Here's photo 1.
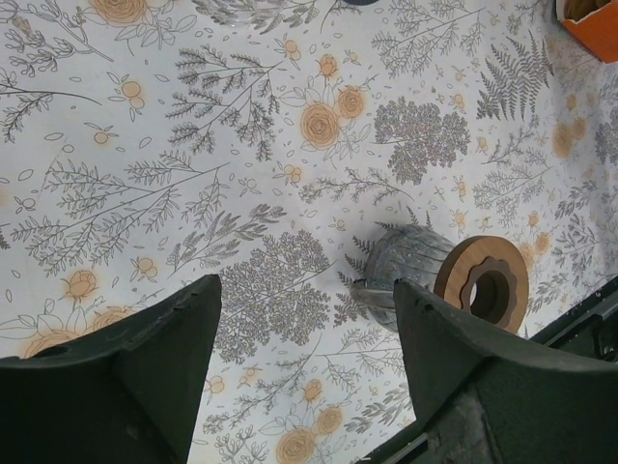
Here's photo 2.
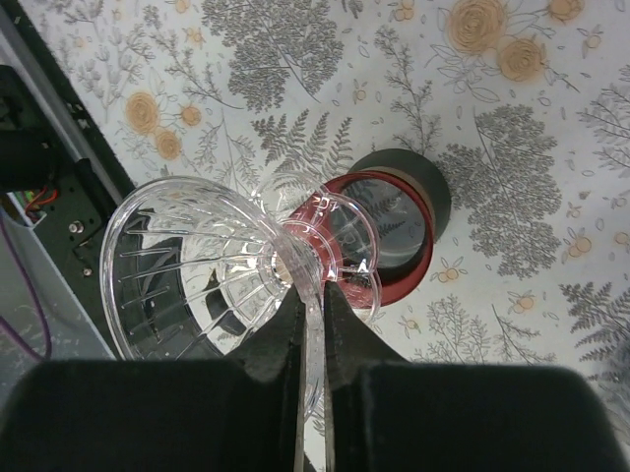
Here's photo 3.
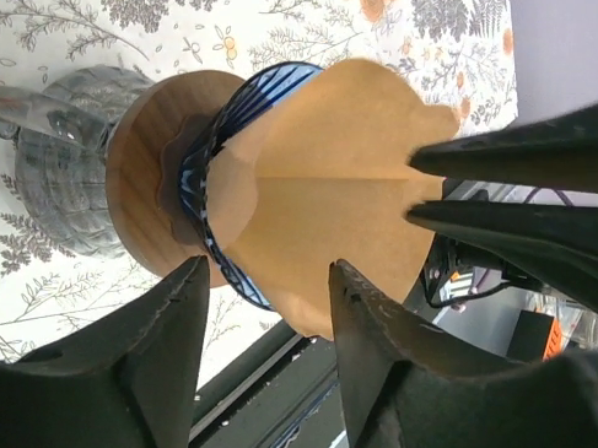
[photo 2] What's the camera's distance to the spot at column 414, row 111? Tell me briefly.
29.8 cm.

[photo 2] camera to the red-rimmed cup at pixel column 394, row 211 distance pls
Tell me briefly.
It's about 32.1 cm away.

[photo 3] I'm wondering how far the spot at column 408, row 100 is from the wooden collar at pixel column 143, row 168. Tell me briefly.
approx 10.4 cm

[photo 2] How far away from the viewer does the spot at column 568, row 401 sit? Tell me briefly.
The camera is 3.1 cm from the spot at column 568, row 401.

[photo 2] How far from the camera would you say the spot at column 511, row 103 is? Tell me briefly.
Roughly 27.6 cm from the viewpoint.

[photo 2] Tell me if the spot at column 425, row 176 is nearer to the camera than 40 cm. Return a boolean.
true

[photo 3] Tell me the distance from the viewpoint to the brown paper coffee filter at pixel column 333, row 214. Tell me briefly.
Around 18.3 cm.

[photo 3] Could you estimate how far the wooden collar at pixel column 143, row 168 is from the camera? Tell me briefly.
I'd estimate 18.7 cm.

